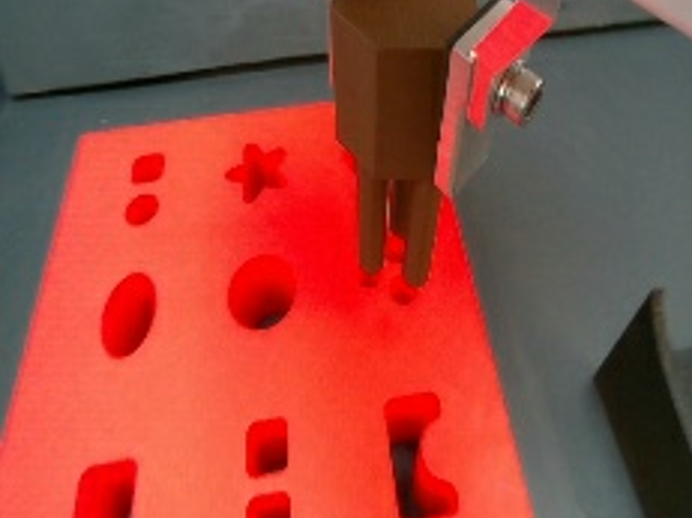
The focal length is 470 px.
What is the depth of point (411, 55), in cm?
12.3
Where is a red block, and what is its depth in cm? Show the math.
Pixel: (259, 363)
Endpoints: (28, 344), (486, 344)
Apparent size = 486 − 28 = 458 px
Actual size ≈ 22.8 cm
Depth = focal length × actual size ÷ apparent size = 470 × 22.8 ÷ 458 = 23.4 cm
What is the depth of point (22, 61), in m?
0.382
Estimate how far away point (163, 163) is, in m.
0.296
